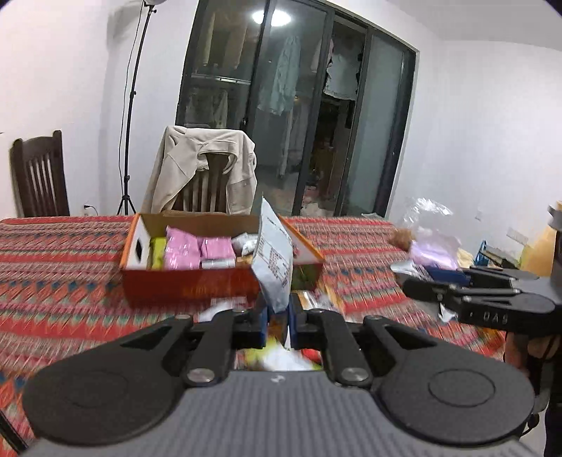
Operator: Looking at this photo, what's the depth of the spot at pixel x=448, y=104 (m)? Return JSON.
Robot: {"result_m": 2.20}
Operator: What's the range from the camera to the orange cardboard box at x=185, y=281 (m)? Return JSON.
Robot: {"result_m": 0.35}
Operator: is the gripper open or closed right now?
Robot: It's closed on an item held between its fingertips.
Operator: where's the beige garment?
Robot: draped over a chair back
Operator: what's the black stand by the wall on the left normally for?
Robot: Tripod-style stands like that normally hold up equipment such as a light or camera.
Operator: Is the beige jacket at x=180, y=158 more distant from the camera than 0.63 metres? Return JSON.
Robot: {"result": true}
